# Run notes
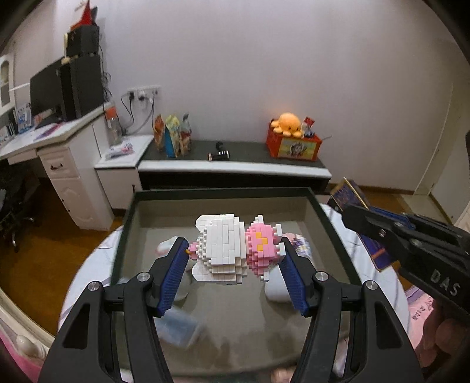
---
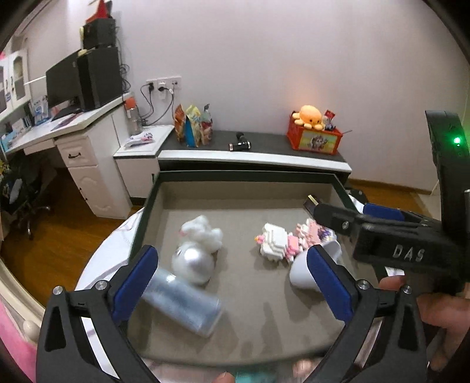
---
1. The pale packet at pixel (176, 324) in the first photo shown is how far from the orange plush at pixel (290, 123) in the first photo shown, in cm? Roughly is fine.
Around 109 cm.
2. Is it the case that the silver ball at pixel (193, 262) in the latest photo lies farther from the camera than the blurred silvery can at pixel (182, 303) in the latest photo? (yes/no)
yes
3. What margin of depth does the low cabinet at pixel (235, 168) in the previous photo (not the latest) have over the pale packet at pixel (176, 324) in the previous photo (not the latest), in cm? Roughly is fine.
Roughly 86 cm.
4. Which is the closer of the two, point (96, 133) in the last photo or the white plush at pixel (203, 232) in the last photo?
The nearer one is the white plush at pixel (203, 232) in the last photo.
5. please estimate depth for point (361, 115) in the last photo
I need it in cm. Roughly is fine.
I'd estimate 105 cm.
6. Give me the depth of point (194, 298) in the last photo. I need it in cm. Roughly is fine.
Maybe 13 cm.
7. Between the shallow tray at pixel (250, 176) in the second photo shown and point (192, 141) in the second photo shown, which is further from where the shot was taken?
I'd go with point (192, 141) in the second photo shown.
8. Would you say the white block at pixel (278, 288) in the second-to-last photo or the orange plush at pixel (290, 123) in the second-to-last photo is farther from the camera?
That's the orange plush.
